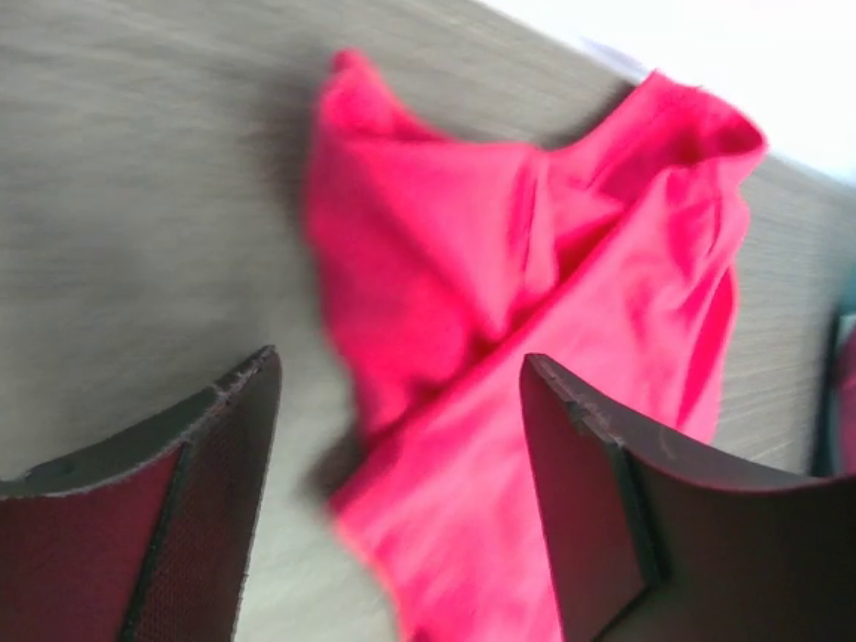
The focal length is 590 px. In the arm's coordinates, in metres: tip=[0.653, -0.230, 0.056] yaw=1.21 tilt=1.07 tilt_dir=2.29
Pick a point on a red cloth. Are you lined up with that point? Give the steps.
Red cloth: at (467, 257)
Going straight down, the gripper lands at: (352, 351)
Error right in the picture: about 0.022 m
Error up in the picture: about 0.026 m
Picture right, in the arm's axes = (cos(yaw), sin(yaw)) = (cos(1.21), sin(1.21)) = (0.353, 0.936)
Picture up, in the arm's axes = (-sin(yaw), cos(yaw)) = (-0.936, 0.353)
Move = error right * picture right + error up * picture up = 0.022 * (0.353, 0.936) + 0.026 * (-0.936, 0.353) = (-0.017, 0.030) m
New position = tip + move = (0.653, -0.230) + (-0.017, 0.030) = (0.636, -0.200) m
Distance to move = sqrt((-0.017)^2 + 0.030^2) = 0.034 m
Lined up (within 0.02 m)? 0.034 >= 0.02, so no
